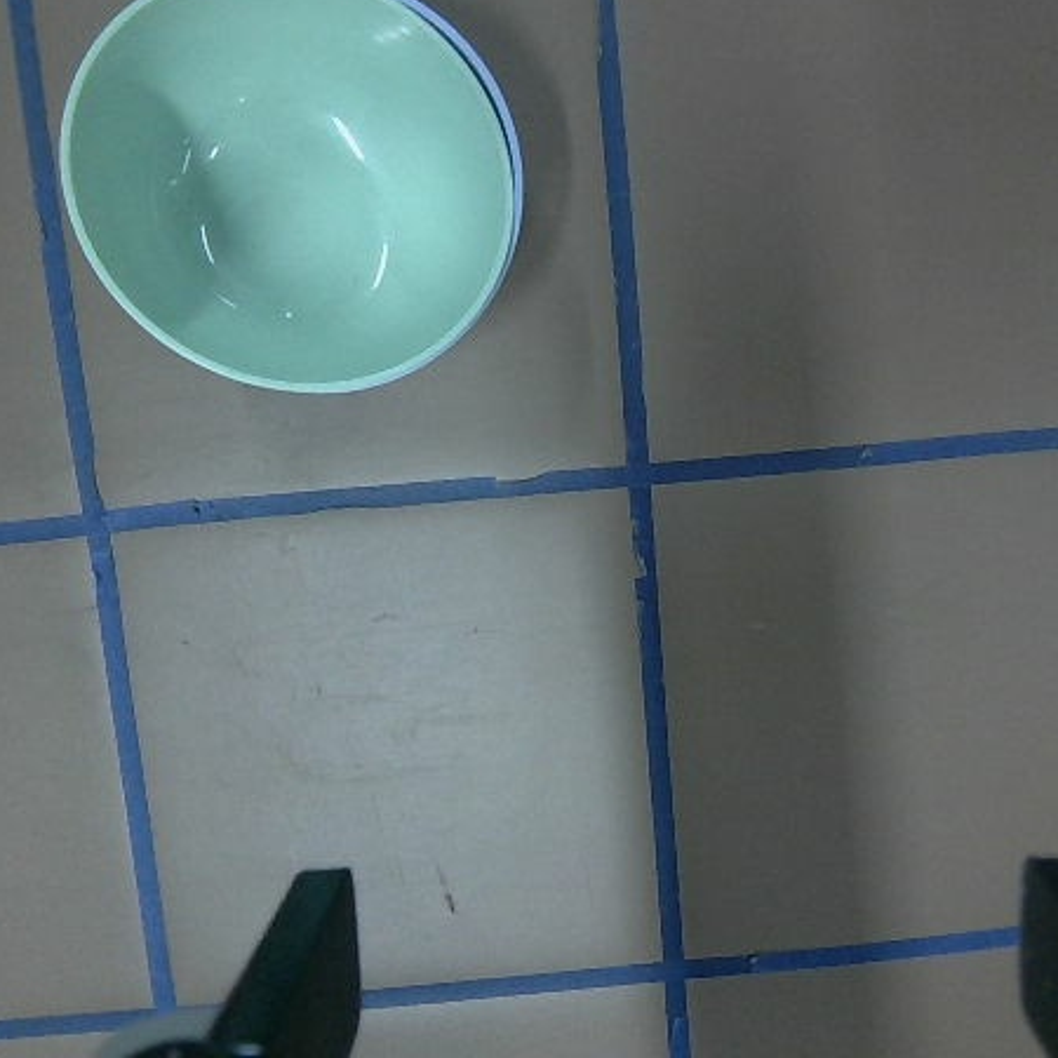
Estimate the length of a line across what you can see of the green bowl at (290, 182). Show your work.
Actual size ≈ 15.7 cm
Edge pixels: (62, 177), (518, 177)
Size in the image = 518 - 62 = 456 px
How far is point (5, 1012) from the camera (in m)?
0.513
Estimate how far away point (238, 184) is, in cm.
44.6
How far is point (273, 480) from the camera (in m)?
0.483
